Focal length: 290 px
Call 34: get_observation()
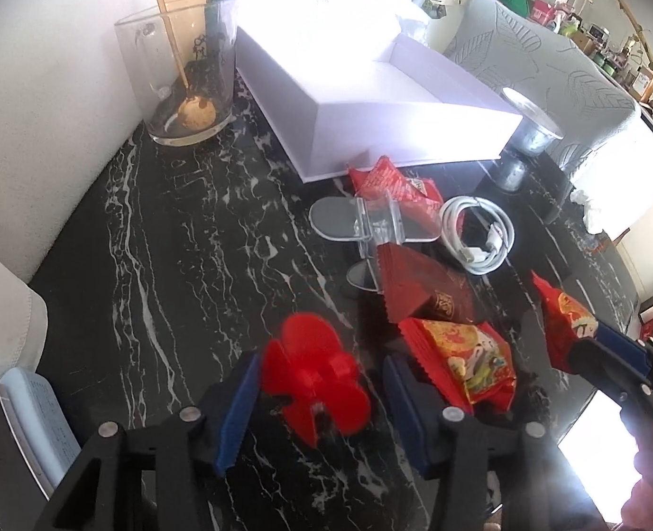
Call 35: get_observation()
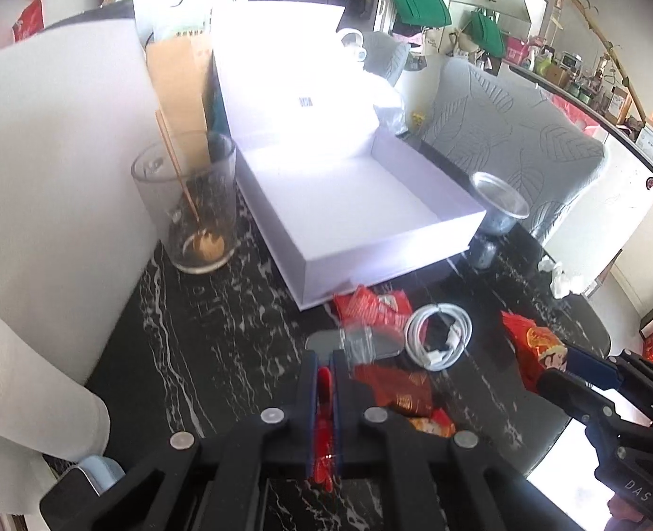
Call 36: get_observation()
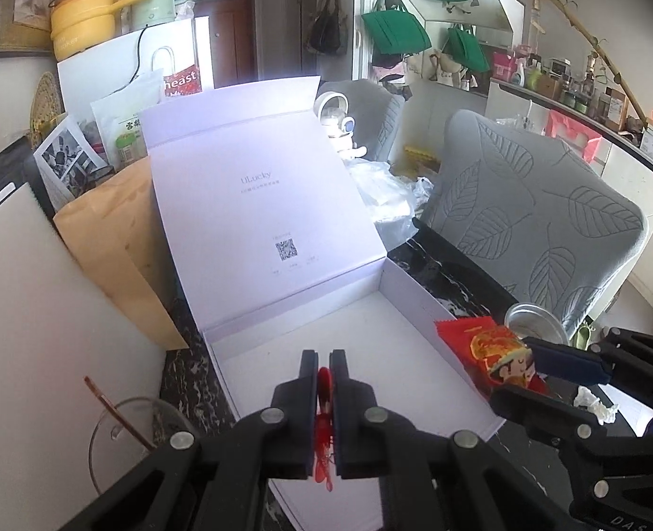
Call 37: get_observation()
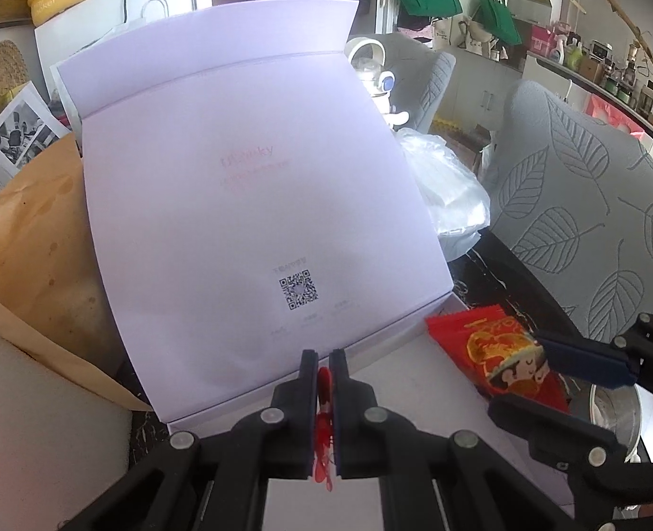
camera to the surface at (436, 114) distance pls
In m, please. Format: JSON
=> {"value_m": 1.990}
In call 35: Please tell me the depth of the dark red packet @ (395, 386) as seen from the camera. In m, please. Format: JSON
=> {"value_m": 0.187}
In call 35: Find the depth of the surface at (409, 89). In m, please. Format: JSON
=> {"value_m": 2.036}
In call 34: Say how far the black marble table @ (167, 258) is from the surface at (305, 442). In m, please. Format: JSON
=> {"value_m": 0.119}
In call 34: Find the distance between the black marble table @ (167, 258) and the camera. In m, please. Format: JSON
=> {"value_m": 0.144}
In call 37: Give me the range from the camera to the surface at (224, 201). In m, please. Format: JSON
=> {"value_m": 0.164}
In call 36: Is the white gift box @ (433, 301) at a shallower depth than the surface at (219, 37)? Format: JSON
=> {"value": true}
